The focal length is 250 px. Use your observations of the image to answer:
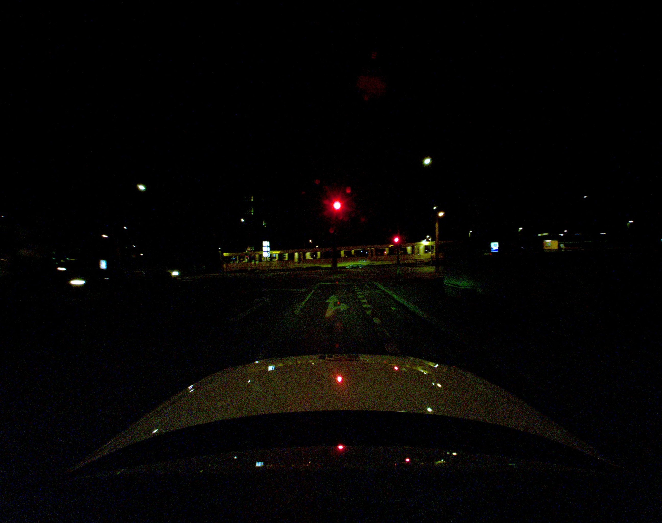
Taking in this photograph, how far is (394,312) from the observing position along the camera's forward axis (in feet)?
22.5

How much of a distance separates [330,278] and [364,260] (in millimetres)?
18333

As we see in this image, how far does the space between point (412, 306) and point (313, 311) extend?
2.89 meters

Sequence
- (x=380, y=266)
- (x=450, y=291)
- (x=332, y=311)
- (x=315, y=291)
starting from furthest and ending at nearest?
1. (x=380, y=266)
2. (x=315, y=291)
3. (x=450, y=291)
4. (x=332, y=311)

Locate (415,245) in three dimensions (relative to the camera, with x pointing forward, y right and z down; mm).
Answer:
(36968, 11863, -2199)

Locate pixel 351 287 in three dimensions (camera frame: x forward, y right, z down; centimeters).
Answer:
(1308, 83, 143)

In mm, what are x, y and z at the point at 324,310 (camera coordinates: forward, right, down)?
(7154, -317, 1450)

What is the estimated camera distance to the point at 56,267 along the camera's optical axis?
11.4 m

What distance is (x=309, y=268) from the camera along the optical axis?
132 feet

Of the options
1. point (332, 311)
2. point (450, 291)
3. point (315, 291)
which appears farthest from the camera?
point (315, 291)

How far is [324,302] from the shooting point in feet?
28.1

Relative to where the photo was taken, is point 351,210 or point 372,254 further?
point 372,254

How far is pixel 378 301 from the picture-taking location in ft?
28.8

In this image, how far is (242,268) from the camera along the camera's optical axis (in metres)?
40.2

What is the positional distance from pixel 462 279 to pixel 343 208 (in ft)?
45.2

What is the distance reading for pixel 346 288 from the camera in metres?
12.7

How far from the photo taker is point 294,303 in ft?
28.0

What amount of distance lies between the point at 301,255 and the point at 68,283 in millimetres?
26963

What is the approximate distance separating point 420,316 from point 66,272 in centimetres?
1561

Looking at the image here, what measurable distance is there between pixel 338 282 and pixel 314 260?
2273 cm

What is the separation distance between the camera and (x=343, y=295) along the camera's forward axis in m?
10.2

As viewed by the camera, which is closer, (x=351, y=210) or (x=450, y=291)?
(x=450, y=291)

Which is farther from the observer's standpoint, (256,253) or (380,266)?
(256,253)
